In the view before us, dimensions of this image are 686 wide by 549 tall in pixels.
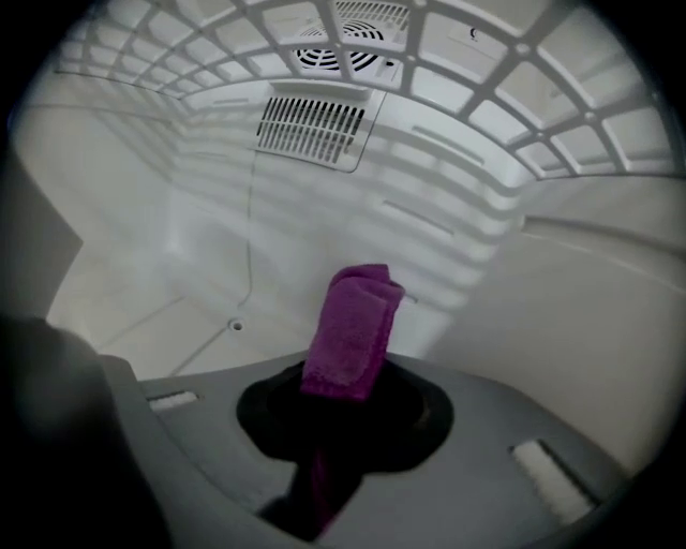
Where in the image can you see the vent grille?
[314, 129]

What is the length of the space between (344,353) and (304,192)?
0.376ft

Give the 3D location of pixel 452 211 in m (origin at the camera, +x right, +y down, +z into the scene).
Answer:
(0.076, -0.043, 0.098)

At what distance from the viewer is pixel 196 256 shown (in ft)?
0.504

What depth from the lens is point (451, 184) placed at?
0.304 feet

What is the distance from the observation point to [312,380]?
0.229 feet

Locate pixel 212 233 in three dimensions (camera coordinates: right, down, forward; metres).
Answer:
(-0.143, -0.042, 0.141)

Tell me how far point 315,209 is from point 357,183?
0.121ft

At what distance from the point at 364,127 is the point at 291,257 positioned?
0.118 metres

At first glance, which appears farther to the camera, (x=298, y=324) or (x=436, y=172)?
(x=298, y=324)

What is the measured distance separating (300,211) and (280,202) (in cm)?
2.0

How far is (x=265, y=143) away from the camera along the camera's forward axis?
0.347ft

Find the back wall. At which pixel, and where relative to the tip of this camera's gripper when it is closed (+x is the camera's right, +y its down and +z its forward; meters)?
[213,236], offset (-0.135, -0.091, 0.036)

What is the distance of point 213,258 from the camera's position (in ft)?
0.493

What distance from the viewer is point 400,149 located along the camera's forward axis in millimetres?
93

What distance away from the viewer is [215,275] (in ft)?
0.508

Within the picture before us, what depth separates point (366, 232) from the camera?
0.117m

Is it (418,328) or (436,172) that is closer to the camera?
(436,172)

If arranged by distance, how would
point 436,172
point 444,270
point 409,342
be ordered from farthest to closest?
point 409,342 > point 444,270 > point 436,172

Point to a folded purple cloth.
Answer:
(351, 328)
